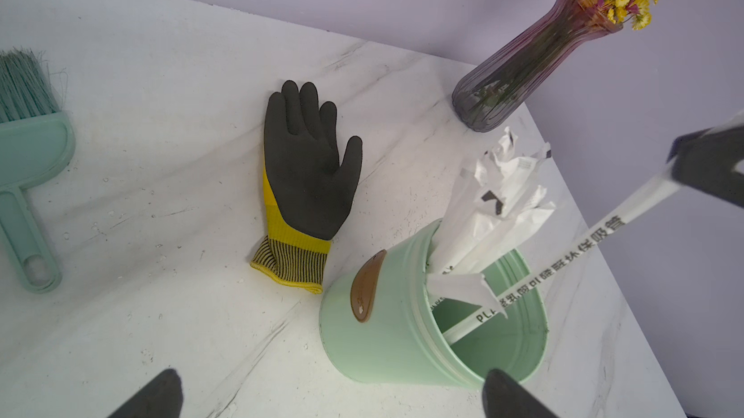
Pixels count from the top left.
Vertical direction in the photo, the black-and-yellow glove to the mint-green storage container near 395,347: down.
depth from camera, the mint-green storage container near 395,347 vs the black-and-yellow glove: closer
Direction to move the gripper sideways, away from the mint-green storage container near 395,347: left.
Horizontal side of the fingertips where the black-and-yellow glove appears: left
